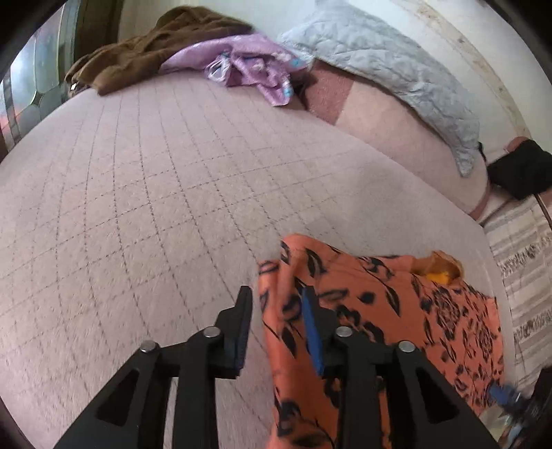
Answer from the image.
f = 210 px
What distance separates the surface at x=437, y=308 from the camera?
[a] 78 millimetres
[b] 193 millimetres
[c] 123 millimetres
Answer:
[b] 193 millimetres
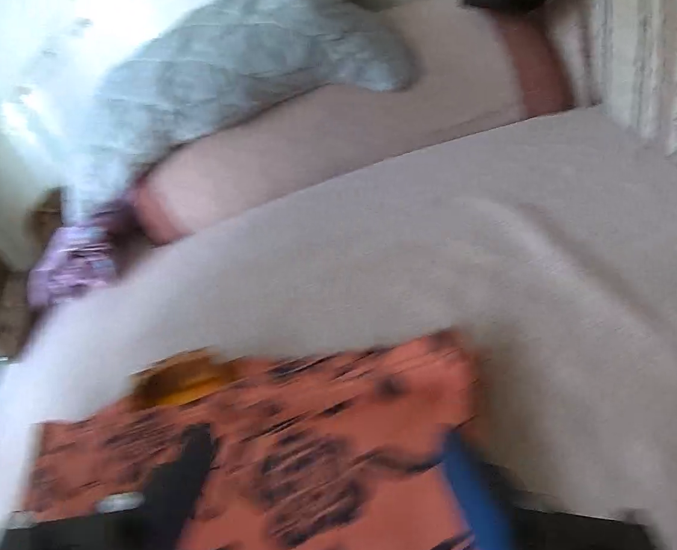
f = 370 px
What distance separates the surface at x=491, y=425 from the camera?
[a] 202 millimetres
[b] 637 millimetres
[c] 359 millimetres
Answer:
[a] 202 millimetres
